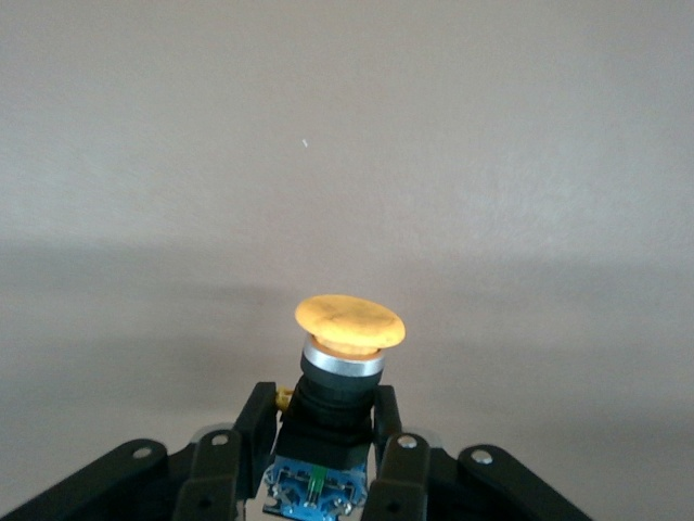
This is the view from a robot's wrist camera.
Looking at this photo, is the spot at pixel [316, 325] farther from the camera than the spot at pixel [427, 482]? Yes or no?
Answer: Yes
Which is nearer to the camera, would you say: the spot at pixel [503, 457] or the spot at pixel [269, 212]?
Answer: The spot at pixel [503, 457]
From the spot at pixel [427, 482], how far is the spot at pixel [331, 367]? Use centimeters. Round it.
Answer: Approx. 5 cm
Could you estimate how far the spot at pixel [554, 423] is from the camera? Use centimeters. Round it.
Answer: Approx. 30 cm
